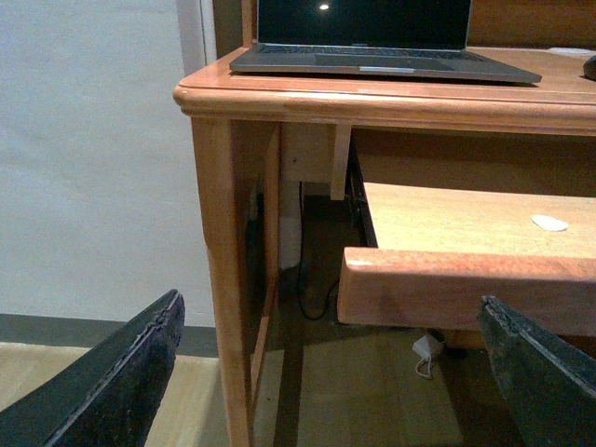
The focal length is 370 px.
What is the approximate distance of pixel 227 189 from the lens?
37.7 cm

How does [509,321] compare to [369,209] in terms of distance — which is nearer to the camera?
[509,321]

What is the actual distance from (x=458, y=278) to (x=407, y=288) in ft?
0.091

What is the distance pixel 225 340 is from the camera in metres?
0.494

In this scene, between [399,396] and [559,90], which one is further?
[399,396]

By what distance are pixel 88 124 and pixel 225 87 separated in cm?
44.7

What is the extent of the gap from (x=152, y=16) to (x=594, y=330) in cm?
64.7

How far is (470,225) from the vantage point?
286mm

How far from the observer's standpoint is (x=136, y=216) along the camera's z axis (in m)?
0.734

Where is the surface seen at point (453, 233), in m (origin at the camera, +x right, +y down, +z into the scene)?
(0.116, 0.003, 0.275)

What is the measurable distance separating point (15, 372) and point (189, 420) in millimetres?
460

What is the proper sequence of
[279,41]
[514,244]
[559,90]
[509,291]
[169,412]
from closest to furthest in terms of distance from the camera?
[509,291]
[514,244]
[559,90]
[279,41]
[169,412]

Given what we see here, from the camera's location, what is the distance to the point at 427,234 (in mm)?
274

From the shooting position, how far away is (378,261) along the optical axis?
205 millimetres

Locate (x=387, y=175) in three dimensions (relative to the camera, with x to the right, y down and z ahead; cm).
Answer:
(8.7, -5.1, 35.9)

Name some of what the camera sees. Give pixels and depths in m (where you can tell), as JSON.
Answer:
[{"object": "pull-out shelf", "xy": [466, 290], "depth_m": 0.202}, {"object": "white plug", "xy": [427, 352], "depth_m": 0.994}, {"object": "mouse", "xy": [591, 65]}]

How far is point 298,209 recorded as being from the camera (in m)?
1.004

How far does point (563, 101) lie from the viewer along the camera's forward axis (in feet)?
1.003
